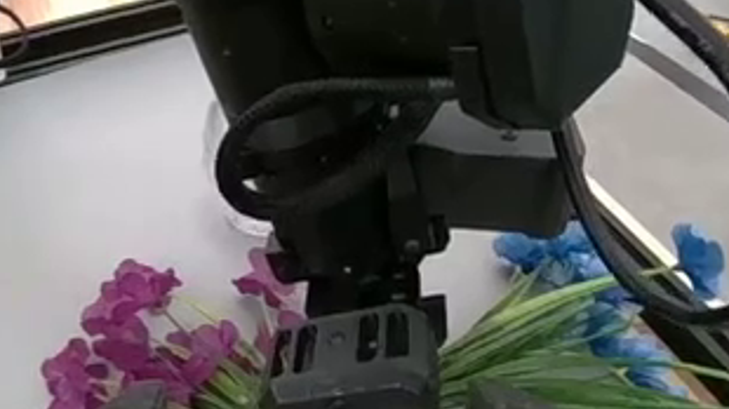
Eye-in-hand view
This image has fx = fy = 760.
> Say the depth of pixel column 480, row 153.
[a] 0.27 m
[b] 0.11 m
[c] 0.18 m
[a]
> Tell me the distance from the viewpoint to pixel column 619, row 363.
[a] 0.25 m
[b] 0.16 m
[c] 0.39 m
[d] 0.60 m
[c]
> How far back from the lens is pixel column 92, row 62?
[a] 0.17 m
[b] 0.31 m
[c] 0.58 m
[c]
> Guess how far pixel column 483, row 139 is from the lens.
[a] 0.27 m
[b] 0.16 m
[a]
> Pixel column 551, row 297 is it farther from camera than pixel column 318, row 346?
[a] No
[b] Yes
[b]
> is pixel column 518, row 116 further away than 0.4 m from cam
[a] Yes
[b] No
[b]
